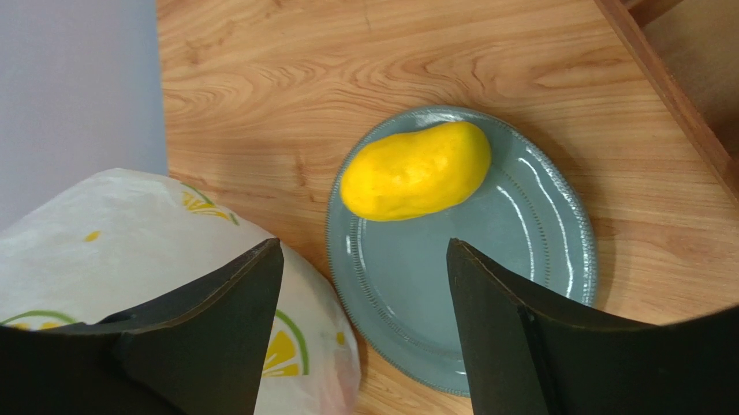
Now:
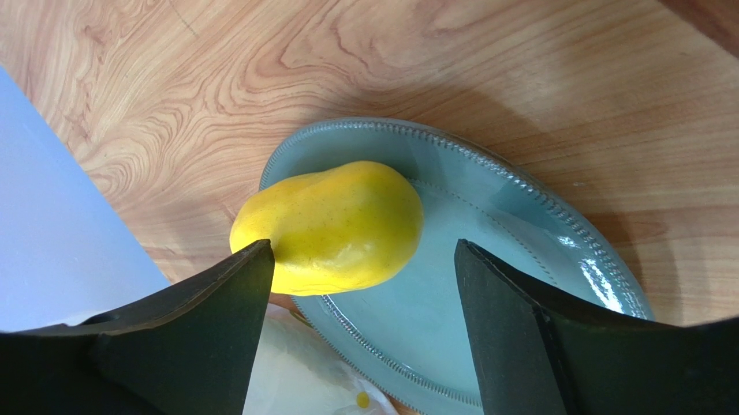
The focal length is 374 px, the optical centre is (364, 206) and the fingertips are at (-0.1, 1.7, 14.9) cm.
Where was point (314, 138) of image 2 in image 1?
[433, 114]
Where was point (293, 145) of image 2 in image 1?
[413, 115]
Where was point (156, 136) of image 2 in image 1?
[274, 82]
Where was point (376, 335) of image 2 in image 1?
[378, 278]
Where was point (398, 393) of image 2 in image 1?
[372, 337]
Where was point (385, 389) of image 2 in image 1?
[361, 332]
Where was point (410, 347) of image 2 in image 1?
[403, 294]
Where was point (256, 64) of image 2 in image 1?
[405, 62]
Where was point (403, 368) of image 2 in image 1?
[387, 313]
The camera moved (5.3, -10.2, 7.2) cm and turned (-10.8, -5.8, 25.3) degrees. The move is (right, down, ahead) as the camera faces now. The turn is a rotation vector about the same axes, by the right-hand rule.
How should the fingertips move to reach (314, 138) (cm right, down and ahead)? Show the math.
In image 1: (433, 114)
Lens distortion: small
With the camera's turn undone = (433, 114) rotated by (10.8, 5.8, -25.3) degrees = (411, 2)
Parallax in y = 2 − 138 = -136 px
Pixels from centre = 2 − 206 = -204 px
Depth = (focal length × move down − pixels from centre × move ahead) / parallax = (374 × (-10.2) − (-204) × 7.2) / (-136) = (-3814.8 − (-1468.8)) / (-136) = -2346 / (-136) = 17.2 cm
Right of the camera = (x − centre x) × depth / focal length = (314 − 364) × 17.2 / 374 = -2.3 cm
Down from the camera = (y − centre y) × depth / focal length = (138 − 206) × 17.2 / 374 = -3.1 cm
From the fingertips = (right, down, depth) − fingertips = (-2.3, -3.1, 17.2) − (-0.1, 1.7, 14.9) = (-2.2, -4.8, 2.3) cm
Is that point where the fingertips would close? no
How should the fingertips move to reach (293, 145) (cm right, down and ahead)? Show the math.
In image 1: (413, 115)
Lens distortion: small
With the camera's turn undone = (413, 115) rotated by (10.8, 5.8, -25.3) degrees = (392, 14)
Parallax in y = 14 − 145 = -131 px
Pixels from centre = 14 − 206 = -192 px
Depth = (focal length × move down − pixels from centre × move ahead) / parallax = (374 × (-10.2) − (-192) × 7.2) / (-131) = (-3814.8 − (-1382.4)) / (-131) = -2432.4 / (-131) = 18.6 cm
Right of the camera = (x − centre x) × depth / focal length = (293 − 364) × 18.6 / 374 = -3.5 cm
Down from the camera = (y − centre y) × depth / focal length = (145 − 206) × 18.6 / 374 = -3.0 cm
From the fingertips = (right, down, depth) − fingertips = (-3.5, -3.0, 18.6) − (-0.1, 1.7, 14.9) = (-3.4, -4.7, 3.7) cm
Is that point where the fingertips would close? no
